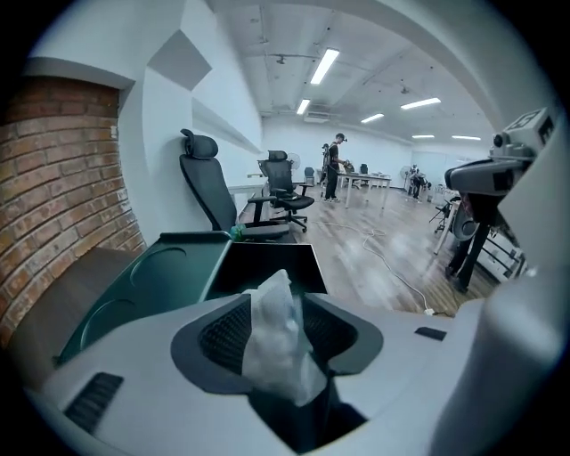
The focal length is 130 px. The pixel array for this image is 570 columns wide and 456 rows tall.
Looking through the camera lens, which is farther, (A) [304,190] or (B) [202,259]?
(A) [304,190]

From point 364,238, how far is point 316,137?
436.7cm

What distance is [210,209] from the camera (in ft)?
2.118

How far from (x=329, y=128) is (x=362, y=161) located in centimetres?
191.5

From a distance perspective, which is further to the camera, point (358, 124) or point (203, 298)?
point (358, 124)

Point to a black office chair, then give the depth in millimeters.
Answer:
[206, 192], 640 millimeters

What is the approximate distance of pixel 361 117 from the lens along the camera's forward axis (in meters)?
3.909

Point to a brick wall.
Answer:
(53,177)

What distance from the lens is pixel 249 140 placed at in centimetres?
255.9

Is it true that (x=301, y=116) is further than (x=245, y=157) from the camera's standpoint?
Yes

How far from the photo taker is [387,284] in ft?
3.410

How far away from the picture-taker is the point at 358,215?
2589 millimetres

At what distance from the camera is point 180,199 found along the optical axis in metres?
0.632

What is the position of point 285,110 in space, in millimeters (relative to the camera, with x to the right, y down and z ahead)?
(31, -4142, 3871)

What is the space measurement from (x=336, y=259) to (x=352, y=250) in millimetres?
307

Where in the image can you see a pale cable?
[398,276]

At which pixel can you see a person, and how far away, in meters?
(335,167), 3.122 meters

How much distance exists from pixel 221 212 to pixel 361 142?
6.101 m

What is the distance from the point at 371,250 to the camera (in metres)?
1.533

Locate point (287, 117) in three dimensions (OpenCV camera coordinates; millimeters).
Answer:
(96, -4030, 4073)

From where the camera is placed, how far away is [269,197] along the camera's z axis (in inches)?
45.68
